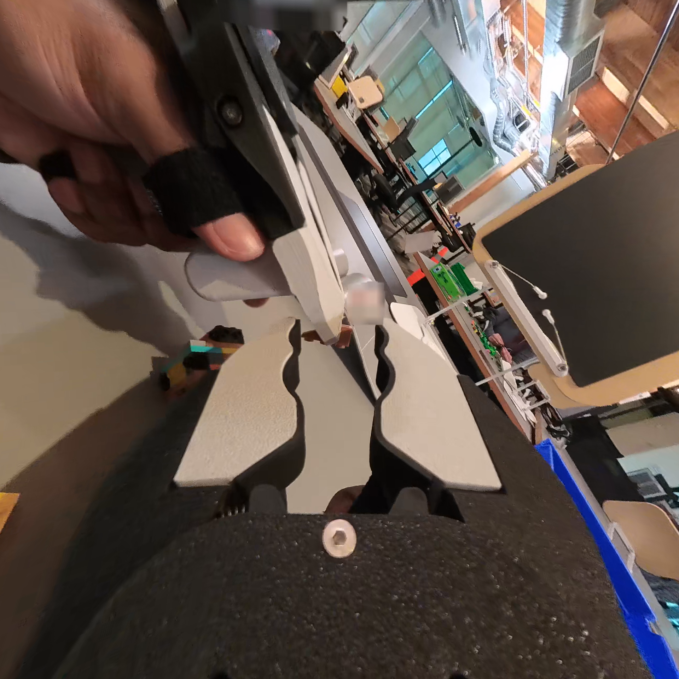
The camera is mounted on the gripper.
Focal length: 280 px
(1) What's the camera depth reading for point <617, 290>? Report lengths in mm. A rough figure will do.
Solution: 425
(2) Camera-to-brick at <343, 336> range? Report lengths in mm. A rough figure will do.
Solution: 141
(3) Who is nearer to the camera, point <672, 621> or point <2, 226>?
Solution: point <2, 226>
